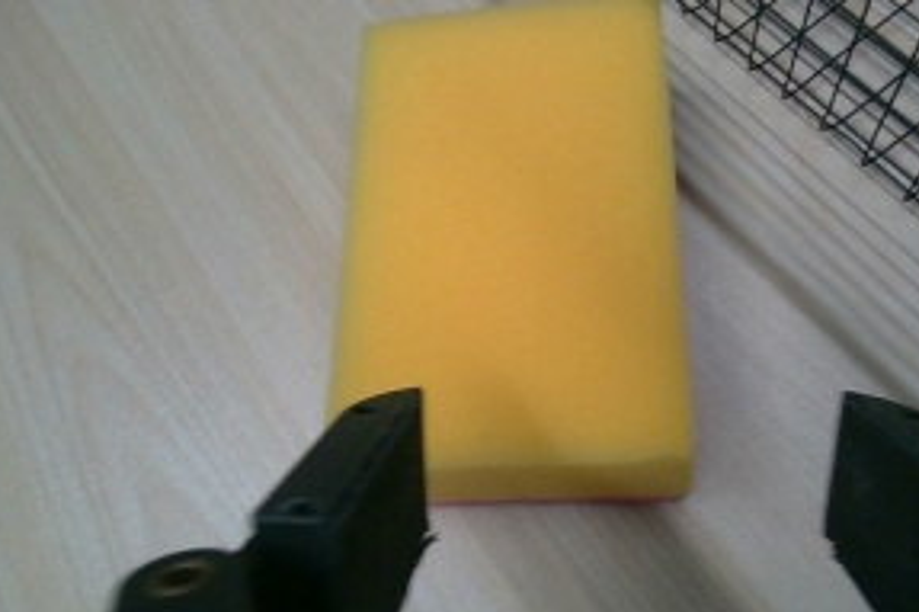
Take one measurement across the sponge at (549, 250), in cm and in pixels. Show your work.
Physical size ~ 6.8 cm
Endpoints: (344, 254), (677, 248)
Size in pixels = sqrt((677 - 344)**2 + (254 - 248)**2) = 333 px
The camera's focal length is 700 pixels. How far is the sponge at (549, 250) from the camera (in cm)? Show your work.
Depth = focal length * physical size / size in pixels = 700 * 6.8 / 333 = 14.3 cm
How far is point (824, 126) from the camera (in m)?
0.173
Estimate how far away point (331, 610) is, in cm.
6.7
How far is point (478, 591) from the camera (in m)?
0.147
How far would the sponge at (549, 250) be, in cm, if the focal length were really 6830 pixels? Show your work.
Depth = focal length * physical size / size in pixels = 6830 * 6.8 / 333 = 139.5 cm
